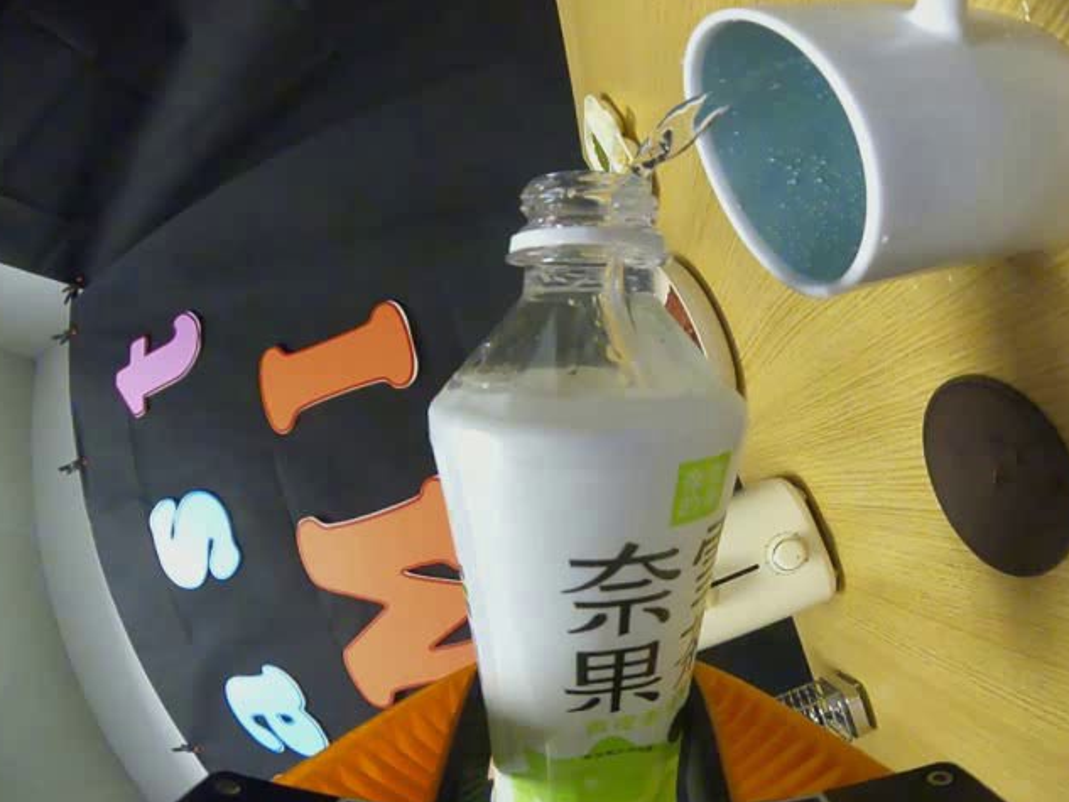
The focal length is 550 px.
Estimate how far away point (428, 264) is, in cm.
81.5
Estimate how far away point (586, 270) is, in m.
0.10
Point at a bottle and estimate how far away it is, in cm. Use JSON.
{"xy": [581, 417], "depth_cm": 8.2}
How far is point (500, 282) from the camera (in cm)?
79.4
